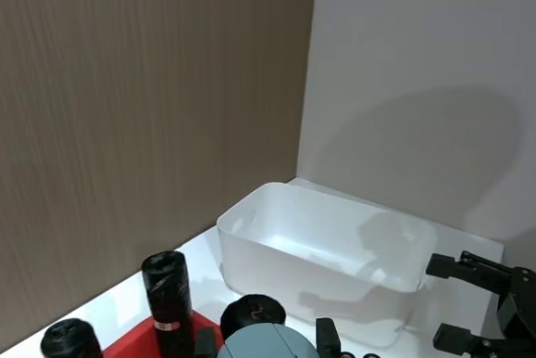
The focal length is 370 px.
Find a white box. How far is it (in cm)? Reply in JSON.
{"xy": [343, 260], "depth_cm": 66.2}
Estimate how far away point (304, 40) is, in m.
0.789
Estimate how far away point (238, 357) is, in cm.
17.3
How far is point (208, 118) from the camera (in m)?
0.641
